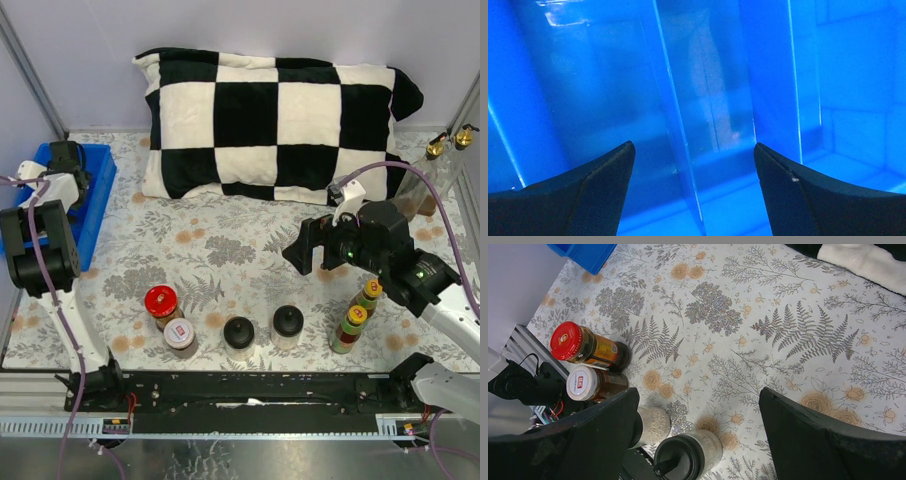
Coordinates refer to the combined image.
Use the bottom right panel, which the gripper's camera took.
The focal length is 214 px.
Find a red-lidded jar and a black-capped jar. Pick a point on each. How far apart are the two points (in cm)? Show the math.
Red-lidded jar: pixel (579, 345), depth ~ 33.7 cm
Black-capped jar: pixel (687, 458), depth ~ 25.6 cm
Gap in the image plane ~ 22.7 cm
Depth gap = 33.7 - 25.6 = 8.1 cm
Straight-line distance = sqrt(gap in the image plane**2 + depth gap**2) = sqrt(22.7**2 + 8.1**2) = 24.1 cm
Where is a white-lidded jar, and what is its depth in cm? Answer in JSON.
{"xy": [586, 384], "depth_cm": 35.8}
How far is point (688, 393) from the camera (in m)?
0.391
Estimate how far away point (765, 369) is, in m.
0.350
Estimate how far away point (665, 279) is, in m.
0.464
